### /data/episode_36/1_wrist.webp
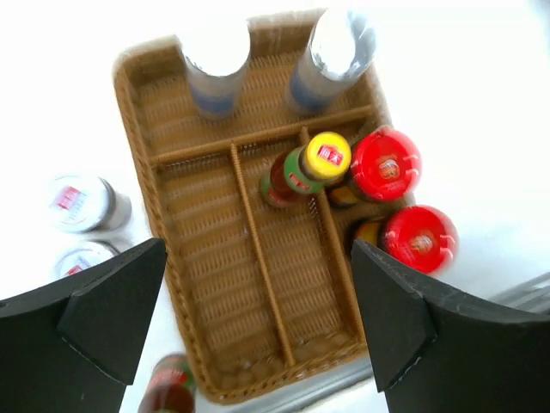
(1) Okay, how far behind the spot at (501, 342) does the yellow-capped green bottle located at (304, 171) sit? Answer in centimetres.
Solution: 21.2
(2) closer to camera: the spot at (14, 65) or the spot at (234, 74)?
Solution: spot at (234, 74)
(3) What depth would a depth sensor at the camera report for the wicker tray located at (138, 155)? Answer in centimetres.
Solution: 35.7
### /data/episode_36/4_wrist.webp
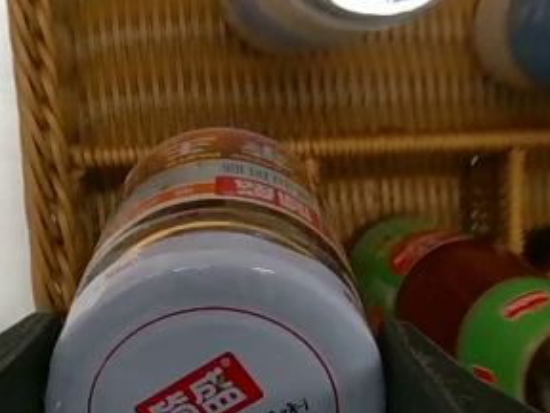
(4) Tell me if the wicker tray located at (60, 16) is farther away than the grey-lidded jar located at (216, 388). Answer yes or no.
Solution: yes
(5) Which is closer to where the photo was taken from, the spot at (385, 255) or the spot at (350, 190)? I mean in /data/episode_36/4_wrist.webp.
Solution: spot at (385, 255)
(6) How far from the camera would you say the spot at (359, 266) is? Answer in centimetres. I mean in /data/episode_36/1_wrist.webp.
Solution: 13.6
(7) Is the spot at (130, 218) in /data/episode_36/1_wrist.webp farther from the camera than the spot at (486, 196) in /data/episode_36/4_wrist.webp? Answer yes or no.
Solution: yes
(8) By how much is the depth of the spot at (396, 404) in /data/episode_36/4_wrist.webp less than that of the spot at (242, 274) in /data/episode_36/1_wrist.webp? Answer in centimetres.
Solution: 29.2
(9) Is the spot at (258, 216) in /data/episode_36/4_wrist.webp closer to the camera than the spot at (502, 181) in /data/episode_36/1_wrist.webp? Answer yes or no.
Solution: yes
